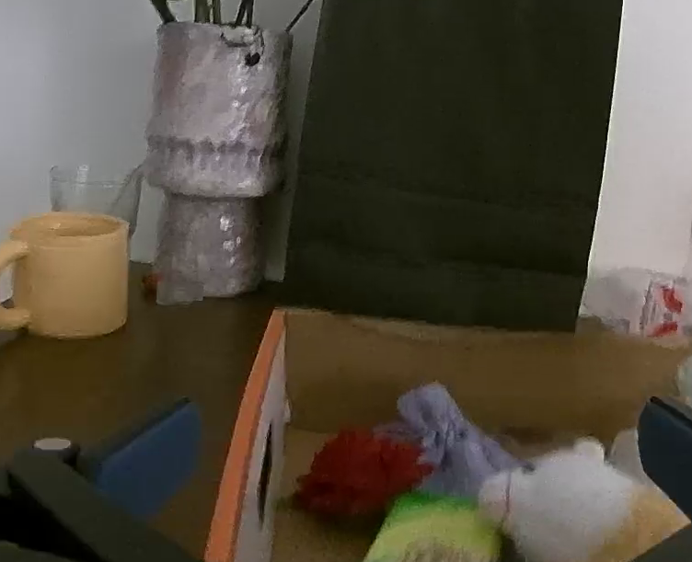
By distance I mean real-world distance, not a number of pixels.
Measured point to point, the spot at <38, 123> and the spot at <14, 174> are 2.7 in apart.
Depth comparison of the spot at <397, 348> and the spot at <178, 84>: the farther is the spot at <178, 84>.
From the camera's viewpoint, the closer of the spot at <355, 505> and the spot at <38, 123> is the spot at <355, 505>.
The extra depth of the spot at <380, 101> over the spot at <507, 404> is 6.2 in.
Along the camera's viewing axis, the spot at <14, 174> is 29.3 in out.
A straight line from the spot at <355, 505> to the spot at <507, 404> would be 5.6 in long.
